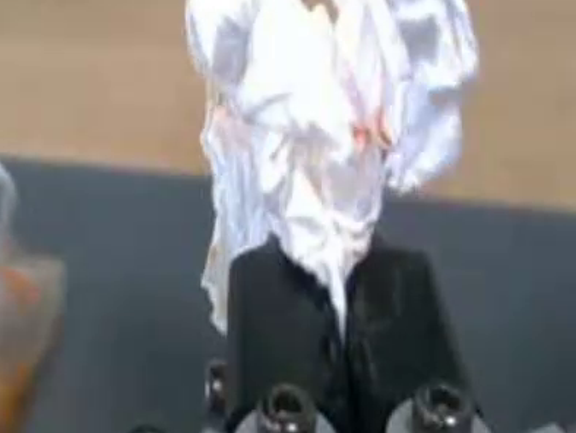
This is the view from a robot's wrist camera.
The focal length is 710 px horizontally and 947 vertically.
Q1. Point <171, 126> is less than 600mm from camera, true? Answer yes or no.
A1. yes

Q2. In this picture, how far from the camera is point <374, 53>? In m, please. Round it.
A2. 0.12

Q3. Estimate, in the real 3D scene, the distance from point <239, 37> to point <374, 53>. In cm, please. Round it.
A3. 2

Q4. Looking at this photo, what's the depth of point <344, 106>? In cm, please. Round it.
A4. 12

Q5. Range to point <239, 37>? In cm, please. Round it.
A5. 12

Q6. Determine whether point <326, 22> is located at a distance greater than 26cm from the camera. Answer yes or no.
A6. no

